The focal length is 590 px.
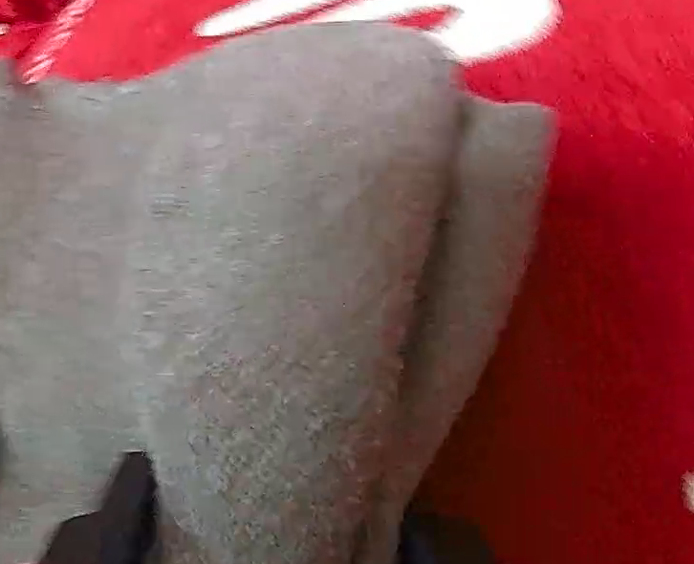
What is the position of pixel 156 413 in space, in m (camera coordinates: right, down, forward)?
(-0.034, 0.024, 0.101)

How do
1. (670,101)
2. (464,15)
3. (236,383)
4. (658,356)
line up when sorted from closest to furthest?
(236,383) → (658,356) → (670,101) → (464,15)

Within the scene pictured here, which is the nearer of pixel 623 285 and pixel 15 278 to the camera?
pixel 623 285

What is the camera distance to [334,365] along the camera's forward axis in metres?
0.10

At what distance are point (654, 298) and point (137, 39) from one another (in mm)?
284

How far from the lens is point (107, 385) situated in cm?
13.3

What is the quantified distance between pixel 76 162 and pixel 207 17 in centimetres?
12.9

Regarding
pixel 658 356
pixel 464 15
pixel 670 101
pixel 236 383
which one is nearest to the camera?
pixel 236 383

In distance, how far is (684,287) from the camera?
0.403 feet

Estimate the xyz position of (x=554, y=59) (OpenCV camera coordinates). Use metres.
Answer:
(0.067, -0.069, 0.168)

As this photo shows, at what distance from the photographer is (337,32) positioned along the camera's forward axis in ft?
0.47

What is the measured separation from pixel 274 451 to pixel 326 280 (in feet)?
0.10

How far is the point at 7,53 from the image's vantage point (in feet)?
1.49

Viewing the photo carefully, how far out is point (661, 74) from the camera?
151mm

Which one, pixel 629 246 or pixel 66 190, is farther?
pixel 66 190

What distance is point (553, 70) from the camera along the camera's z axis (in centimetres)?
16.6

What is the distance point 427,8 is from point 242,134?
11.9 cm

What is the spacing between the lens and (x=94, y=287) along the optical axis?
14.9 centimetres

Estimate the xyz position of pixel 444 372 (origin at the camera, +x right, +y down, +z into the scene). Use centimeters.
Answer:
(1.8, 1.7, 10.8)

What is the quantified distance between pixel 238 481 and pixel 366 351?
0.03 meters

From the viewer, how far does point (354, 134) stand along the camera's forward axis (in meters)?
0.12

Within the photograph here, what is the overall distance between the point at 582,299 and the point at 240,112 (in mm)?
90

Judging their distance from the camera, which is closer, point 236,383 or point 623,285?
point 236,383
